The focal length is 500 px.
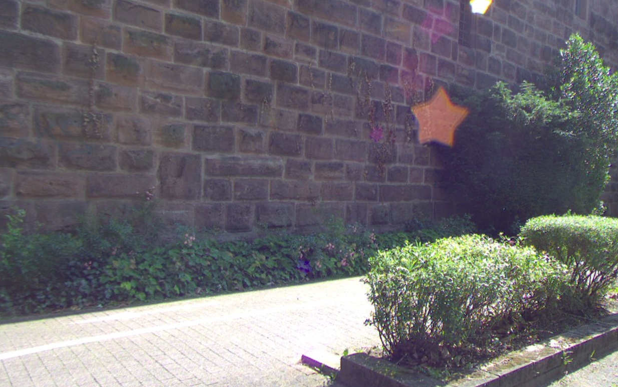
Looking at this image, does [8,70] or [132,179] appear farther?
[132,179]

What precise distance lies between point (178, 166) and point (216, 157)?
0.61 m

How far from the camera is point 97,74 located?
266 inches

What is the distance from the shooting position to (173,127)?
7.33 metres

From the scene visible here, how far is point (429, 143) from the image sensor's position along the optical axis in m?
11.0

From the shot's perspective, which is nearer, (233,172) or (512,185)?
(233,172)

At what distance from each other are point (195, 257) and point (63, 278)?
146 centimetres

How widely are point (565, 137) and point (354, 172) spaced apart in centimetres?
516

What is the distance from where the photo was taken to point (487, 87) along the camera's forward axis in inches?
430

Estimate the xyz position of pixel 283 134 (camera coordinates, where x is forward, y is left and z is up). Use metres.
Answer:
(8.57, 0.43, 0.97)

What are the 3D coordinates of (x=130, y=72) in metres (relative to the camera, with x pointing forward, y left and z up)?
(6.96, 2.43, 1.59)

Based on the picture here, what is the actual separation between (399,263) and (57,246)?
4904 mm

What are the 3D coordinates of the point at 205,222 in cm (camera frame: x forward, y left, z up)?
(777, 158, -43)

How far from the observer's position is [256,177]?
8.32 meters

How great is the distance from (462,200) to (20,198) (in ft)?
29.9

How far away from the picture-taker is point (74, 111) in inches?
259

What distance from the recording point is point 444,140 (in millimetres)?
11081

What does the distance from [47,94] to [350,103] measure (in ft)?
16.8

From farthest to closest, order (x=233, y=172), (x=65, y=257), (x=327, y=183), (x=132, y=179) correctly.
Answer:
(x=327, y=183) → (x=233, y=172) → (x=132, y=179) → (x=65, y=257)

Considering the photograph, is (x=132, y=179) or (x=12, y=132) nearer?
(x=12, y=132)

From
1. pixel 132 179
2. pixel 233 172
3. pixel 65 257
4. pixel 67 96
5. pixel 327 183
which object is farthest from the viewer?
pixel 327 183

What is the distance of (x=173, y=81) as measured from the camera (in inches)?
289

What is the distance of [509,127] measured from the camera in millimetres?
10789
